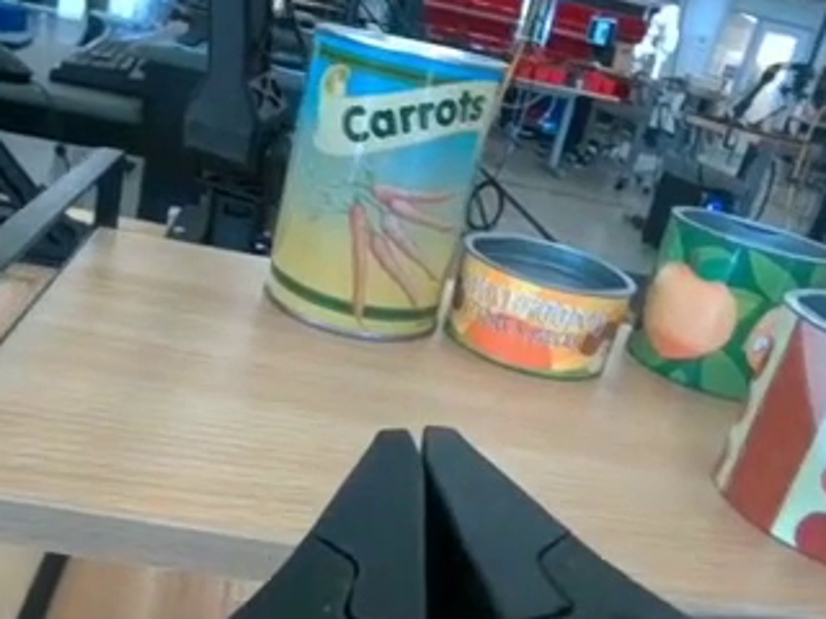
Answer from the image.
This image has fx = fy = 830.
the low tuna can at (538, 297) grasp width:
6.2 centimeters.
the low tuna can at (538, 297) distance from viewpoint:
31.0 centimeters.
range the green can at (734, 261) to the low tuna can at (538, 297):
8.3 centimeters.
